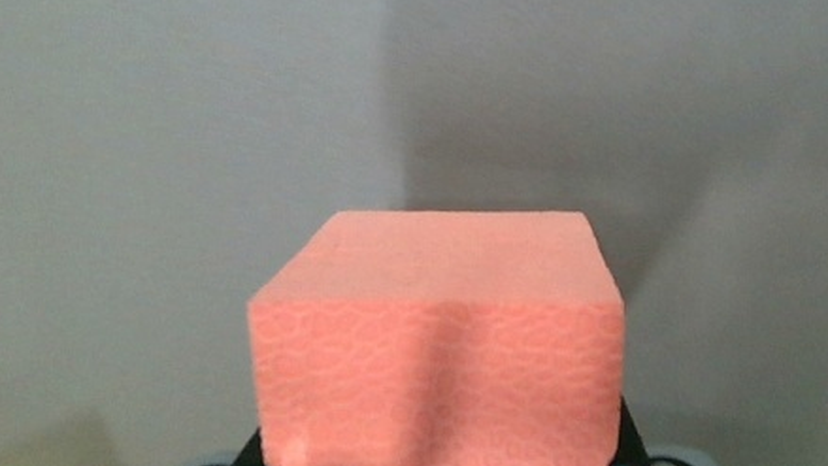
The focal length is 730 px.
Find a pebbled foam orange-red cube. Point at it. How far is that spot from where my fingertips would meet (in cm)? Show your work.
Where the fingertips would meet: pixel (454, 400), depth ≈ 16.4 cm
Pebbled foam orange-red cube: pixel (436, 349), depth ≈ 11.2 cm
Forward = object depth - fingertip depth = 11.2 - 16.4 = -5.2 cm
Right of the fingertips ≈ 0.1 cm
Down from the fingertips ≈ -2.7 cm
Distance = sqrt(forward^2 + right^2 + down^2) = sqrt((-5.2)^2 + 0.1^2 + (-2.7)^2) = 5.9 cm
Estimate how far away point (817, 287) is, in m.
0.204
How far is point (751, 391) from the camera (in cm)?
21.1
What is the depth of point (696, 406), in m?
0.214
